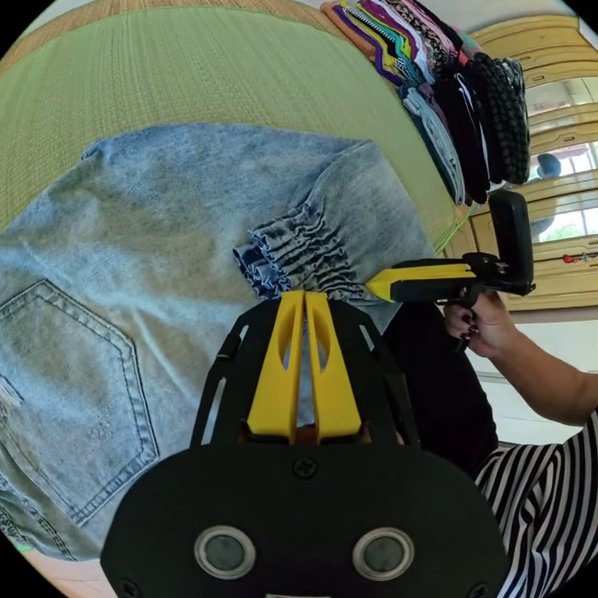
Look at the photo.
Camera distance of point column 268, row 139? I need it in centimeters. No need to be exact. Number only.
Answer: 26
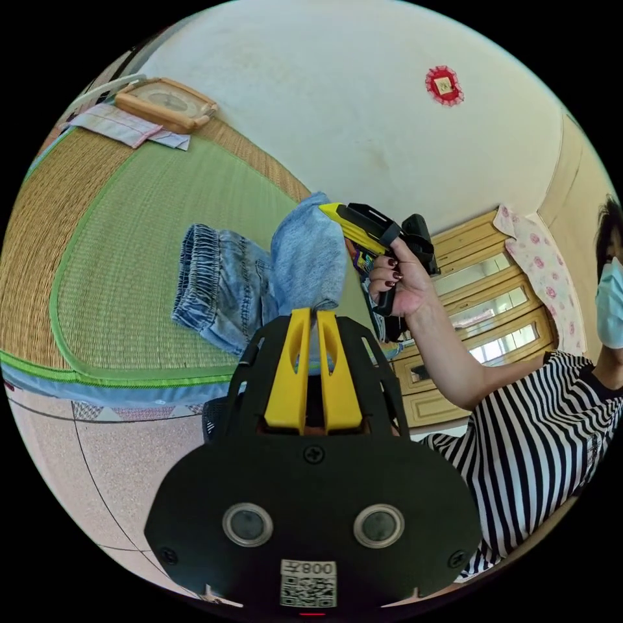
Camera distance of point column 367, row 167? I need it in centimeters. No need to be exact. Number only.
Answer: 104
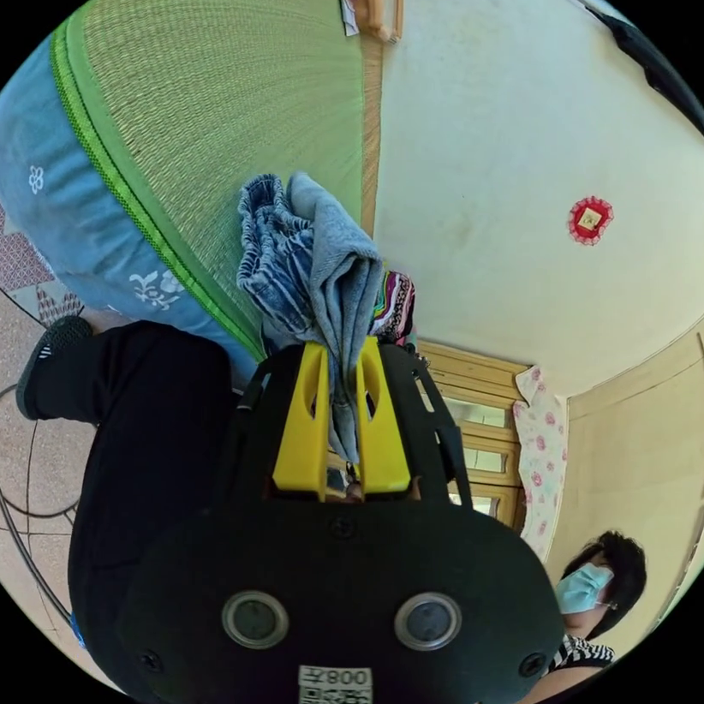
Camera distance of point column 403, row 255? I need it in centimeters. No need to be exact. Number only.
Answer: 157
